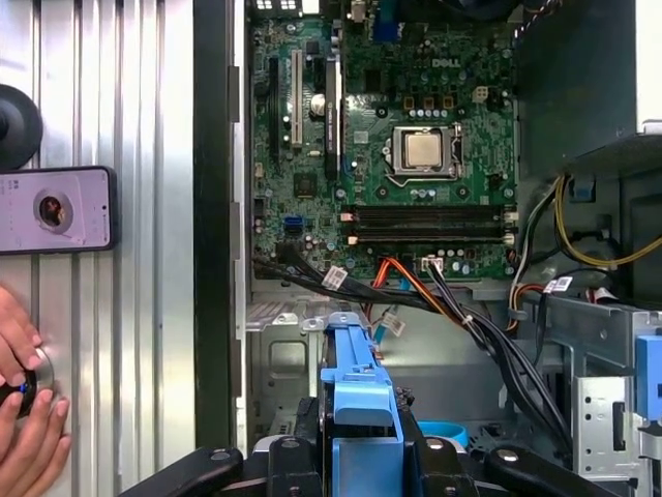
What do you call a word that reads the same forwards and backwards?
A palindrome
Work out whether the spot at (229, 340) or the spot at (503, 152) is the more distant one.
The spot at (503, 152)
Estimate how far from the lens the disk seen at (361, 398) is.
0.124 meters
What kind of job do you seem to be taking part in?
It looks like work on the inside of an opened desktop computer.
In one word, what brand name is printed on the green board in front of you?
Dell
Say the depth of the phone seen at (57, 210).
0.380 meters
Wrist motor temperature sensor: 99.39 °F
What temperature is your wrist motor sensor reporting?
My wrist motor sensor reports 99.39 °F.
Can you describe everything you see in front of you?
I see an open metal case with a green circuit board, bundles of cables and some blue plastic parts. To the left is a ribbed metallic surface with a phone, a round black object and a person's hands. Black gripper parts show along the bottom edge.
